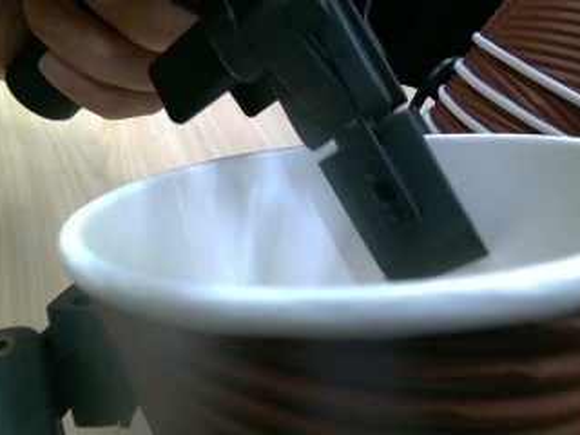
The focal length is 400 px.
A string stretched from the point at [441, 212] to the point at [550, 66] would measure 104 mm.
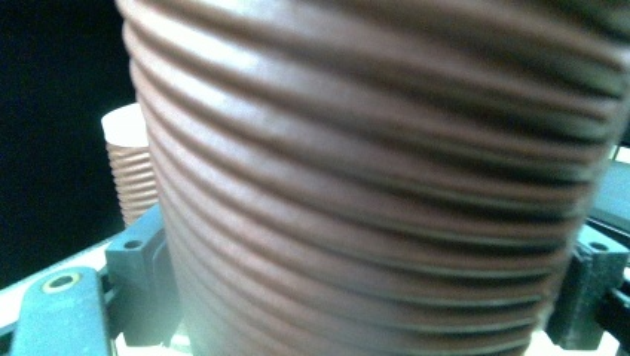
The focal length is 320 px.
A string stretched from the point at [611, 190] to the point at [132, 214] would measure 1159 mm.
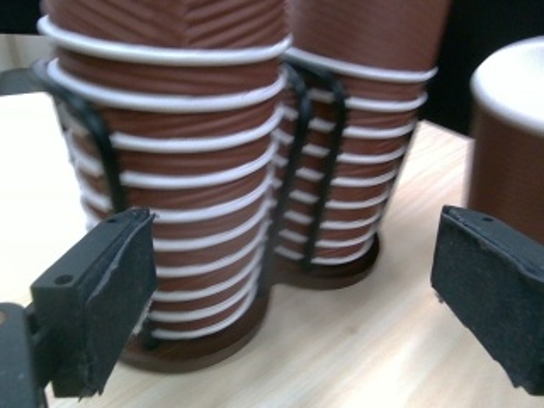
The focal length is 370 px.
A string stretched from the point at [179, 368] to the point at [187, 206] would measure 87 mm.
